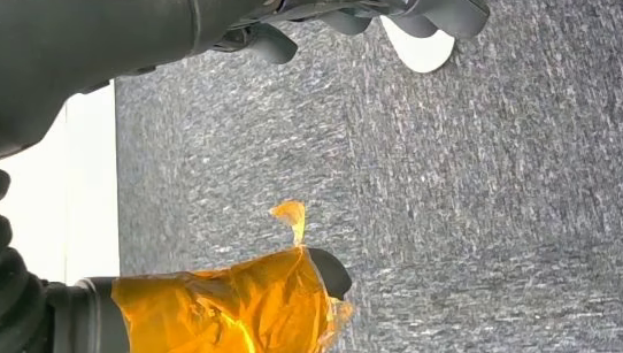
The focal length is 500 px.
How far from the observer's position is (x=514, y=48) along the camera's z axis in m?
0.585

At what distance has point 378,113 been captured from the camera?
29.04 inches

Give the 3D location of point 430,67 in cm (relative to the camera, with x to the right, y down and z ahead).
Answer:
(16.3, -14.9, 65.9)

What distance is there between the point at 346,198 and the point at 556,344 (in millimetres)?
361

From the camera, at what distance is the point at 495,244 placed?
1.969 feet

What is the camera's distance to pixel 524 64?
1.887 feet

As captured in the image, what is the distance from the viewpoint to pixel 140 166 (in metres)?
1.290

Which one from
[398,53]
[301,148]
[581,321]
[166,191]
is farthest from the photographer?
[166,191]

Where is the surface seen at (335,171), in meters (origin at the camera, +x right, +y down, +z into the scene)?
(0.040, -0.008, 0.803)

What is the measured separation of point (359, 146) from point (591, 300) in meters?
0.383

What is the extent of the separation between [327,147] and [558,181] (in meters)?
0.376

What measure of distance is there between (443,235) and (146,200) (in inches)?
33.31

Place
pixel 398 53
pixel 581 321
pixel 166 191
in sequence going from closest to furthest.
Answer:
pixel 581 321
pixel 398 53
pixel 166 191

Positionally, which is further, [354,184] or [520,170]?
[354,184]

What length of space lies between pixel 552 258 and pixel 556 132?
14.4 centimetres

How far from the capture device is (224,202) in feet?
3.369

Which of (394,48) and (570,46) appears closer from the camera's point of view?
(570,46)

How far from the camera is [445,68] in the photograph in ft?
2.154

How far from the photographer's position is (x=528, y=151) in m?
0.572

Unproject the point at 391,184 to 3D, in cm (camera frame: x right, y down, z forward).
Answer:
(11.8, 1.2, 71.9)

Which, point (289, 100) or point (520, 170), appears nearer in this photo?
point (520, 170)

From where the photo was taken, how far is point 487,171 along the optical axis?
0.610 m

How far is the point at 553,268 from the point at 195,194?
0.771 m
